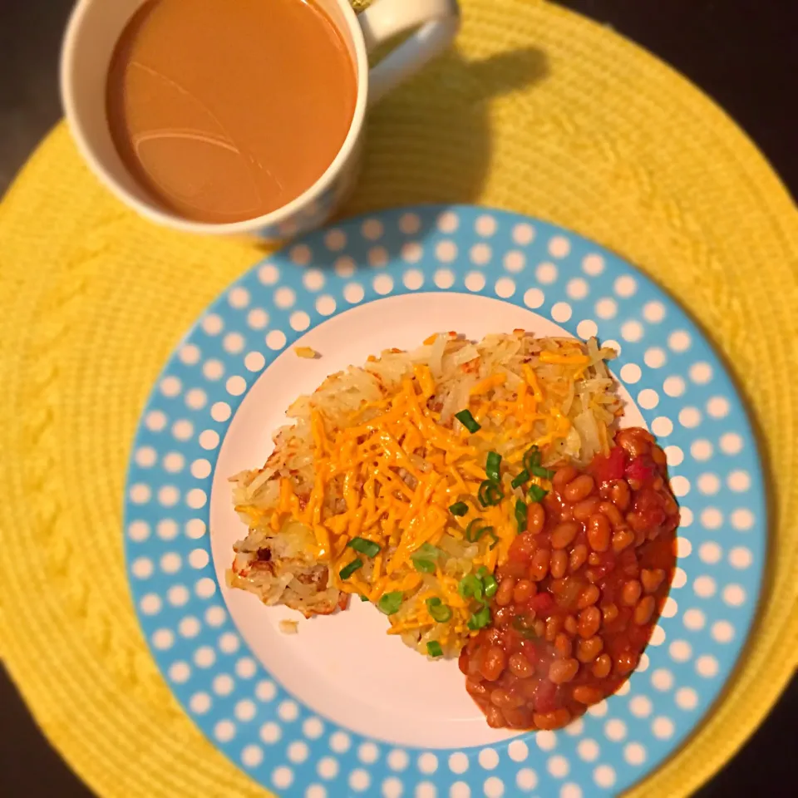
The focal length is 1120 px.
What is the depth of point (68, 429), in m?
0.416
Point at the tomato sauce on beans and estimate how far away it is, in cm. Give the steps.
Pixel: (577, 590)
Edge pixels: (509, 727), (654, 440)
Apparent size = √((654 - 509)² + (727 - 440)²) = 322 px
Physical size ≈ 11.0 cm
Depth = focal length · physical size / apparent size = 1120 · 11.0 / 322 = 38.3 cm
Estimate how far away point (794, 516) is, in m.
0.401
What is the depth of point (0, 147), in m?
0.431
